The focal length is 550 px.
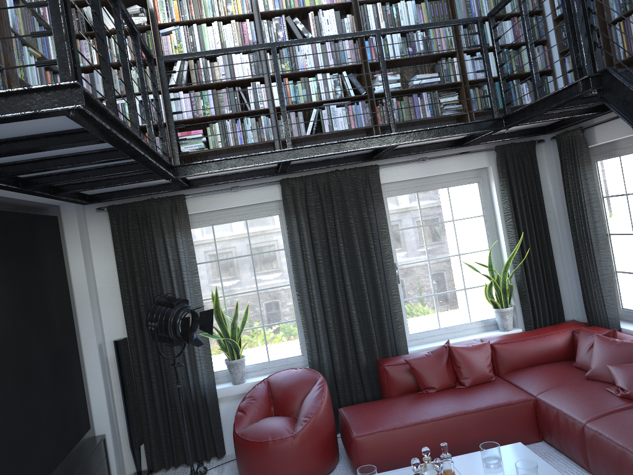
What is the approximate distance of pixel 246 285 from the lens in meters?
5.18

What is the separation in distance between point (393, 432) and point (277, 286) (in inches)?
69.3

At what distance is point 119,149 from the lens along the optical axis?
2.68 metres

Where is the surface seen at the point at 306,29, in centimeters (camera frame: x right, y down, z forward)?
(-9, -176, 519)

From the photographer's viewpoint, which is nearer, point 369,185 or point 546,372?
point 546,372

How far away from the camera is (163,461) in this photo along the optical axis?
482cm

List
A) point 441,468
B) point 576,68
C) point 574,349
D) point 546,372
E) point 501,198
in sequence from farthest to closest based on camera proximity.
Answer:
1. point 501,198
2. point 574,349
3. point 546,372
4. point 576,68
5. point 441,468

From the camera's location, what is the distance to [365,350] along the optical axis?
5052mm

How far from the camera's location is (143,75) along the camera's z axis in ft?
11.5

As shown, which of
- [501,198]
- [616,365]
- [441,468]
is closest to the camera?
[441,468]

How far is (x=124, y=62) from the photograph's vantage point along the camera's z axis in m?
3.00

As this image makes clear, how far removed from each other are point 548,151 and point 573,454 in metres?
2.87

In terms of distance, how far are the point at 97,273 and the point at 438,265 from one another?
320 centimetres

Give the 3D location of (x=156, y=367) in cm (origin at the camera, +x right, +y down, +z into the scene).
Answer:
(-142, 134, 484)

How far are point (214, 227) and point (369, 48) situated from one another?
2193mm

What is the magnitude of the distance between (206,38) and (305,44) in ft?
3.52

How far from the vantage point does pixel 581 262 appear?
5.06 m

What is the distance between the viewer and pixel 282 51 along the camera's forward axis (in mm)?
4890

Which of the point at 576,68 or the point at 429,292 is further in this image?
the point at 429,292

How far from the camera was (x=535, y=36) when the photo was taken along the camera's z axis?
17.0 feet

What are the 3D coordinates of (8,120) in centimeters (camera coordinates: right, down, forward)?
(-106, -32, 188)

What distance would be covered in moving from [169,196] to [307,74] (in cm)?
167
